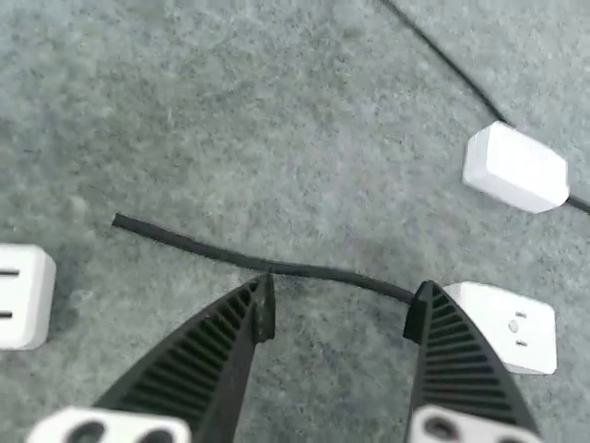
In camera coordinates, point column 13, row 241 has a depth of 0.141 meters.
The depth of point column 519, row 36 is 0.275 meters.
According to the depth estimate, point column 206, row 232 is 0.163 meters from the camera.
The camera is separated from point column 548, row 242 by 0.223 meters.
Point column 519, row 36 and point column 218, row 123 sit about 0.217 meters from each other.
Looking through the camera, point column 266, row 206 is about 0.175 meters away.
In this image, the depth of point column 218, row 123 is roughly 0.180 meters.
